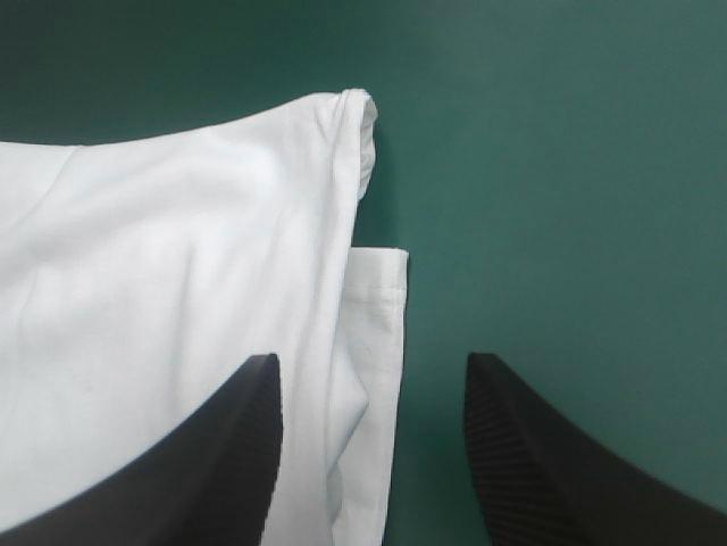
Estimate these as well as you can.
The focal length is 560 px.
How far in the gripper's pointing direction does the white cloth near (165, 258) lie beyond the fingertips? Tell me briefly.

Approximately 14.6 centimeters.

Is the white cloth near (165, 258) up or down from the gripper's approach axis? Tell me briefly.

Move the gripper down.

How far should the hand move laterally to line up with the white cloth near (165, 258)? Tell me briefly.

Approximately 9.6 centimeters to the left.

